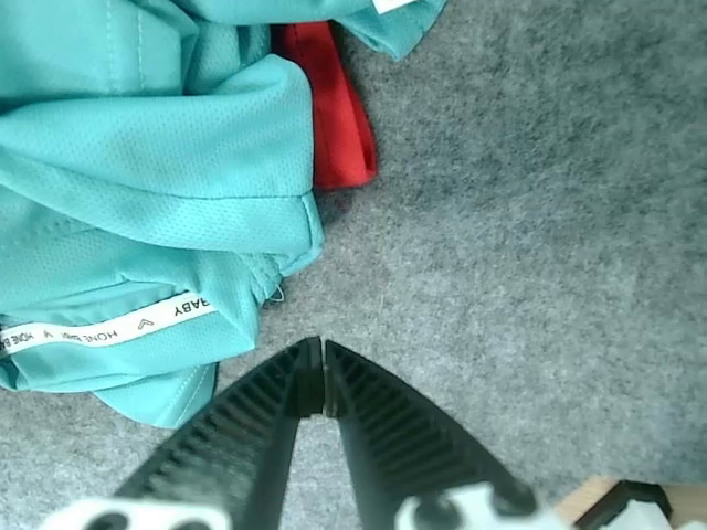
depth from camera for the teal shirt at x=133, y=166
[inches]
About 5.0 inches
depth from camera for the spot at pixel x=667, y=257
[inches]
About 6.5 inches
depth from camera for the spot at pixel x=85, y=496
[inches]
About 9.2 inches
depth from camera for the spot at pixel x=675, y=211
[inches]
About 6.4 inches
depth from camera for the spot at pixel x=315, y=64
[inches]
About 6.2 inches
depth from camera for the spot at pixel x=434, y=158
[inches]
About 6.6 inches
